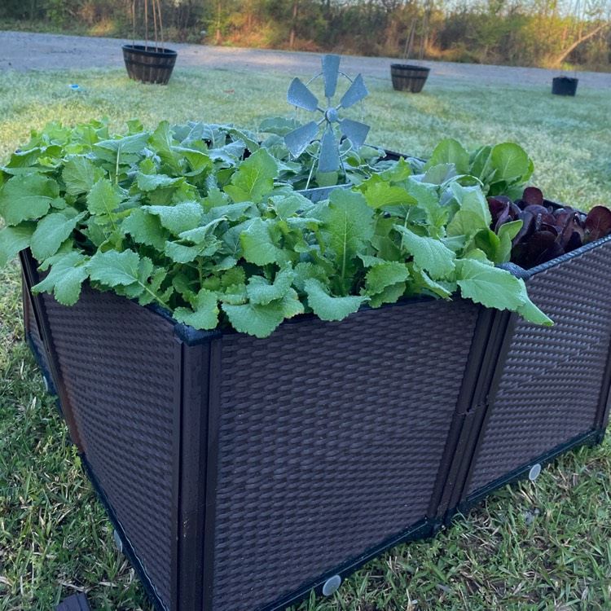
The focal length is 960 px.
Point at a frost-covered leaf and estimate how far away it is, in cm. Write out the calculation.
Pixel: (345, 227)
Opposite edges: (343, 281), (345, 189)
Span in pixels = √((345 - 343)² + (281 - 189)²) = 92 px
Physical span ≈ 18.3 cm
Distance = focal length · physical span / span in pixels = 960 · 18.3 / 92 = 191.0 cm
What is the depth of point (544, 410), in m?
2.446
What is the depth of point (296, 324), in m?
1.802
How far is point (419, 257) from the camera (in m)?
1.856
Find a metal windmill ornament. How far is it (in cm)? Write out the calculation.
Pixel: (328, 116)
Opposite edges: (321, 171), (333, 54)
Span in pixels = √((333 - 321)² + (171 - 54)²) = 118 px
Physical span ≈ 28.7 cm
Distance = focal length · physical span / span in pixels = 960 · 28.7 / 118 = 233.5 cm
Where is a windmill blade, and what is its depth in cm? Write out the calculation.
Pixel: (330, 73)
Opposite edges: (329, 97), (331, 54)
Span in pixels = √((331 - 329)² + (97 - 54)²) = 43 px
Physical span ≈ 10.4 cm
Distance = focal length · physical span / span in pixels = 960 · 10.4 / 43 = 232.2 cm
